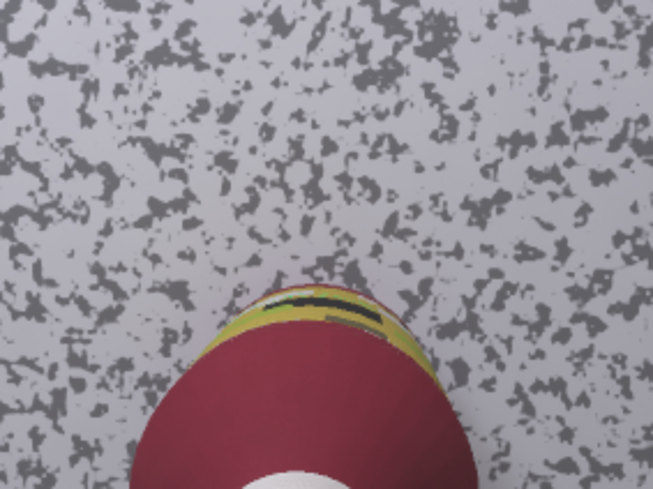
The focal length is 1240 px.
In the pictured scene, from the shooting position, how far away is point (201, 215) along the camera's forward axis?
1.146ft

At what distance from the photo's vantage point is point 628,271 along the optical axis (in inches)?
13.72

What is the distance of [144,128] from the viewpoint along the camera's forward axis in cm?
34.8

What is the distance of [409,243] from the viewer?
0.35m

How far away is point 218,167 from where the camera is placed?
349 millimetres

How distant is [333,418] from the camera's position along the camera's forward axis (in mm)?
212

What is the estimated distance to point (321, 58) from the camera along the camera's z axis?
0.35 m

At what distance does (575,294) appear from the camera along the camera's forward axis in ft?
1.14

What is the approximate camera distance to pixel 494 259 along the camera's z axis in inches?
13.73
